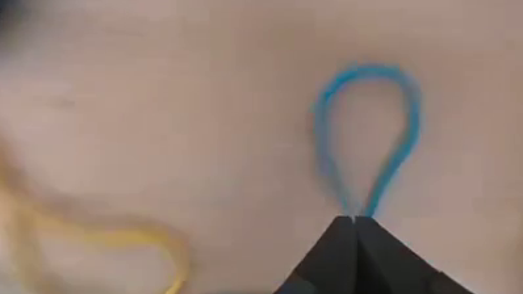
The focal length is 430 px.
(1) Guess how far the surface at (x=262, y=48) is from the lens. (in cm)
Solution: Roughly 9.4 cm from the viewpoint.
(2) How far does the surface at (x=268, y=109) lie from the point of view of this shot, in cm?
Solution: About 10.0 cm.
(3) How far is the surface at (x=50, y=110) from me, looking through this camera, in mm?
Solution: Estimated at 101 mm.
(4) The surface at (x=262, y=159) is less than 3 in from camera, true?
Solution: nope
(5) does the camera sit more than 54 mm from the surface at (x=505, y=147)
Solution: yep
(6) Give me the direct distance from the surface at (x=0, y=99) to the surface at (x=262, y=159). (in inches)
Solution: I get 2.3 in.
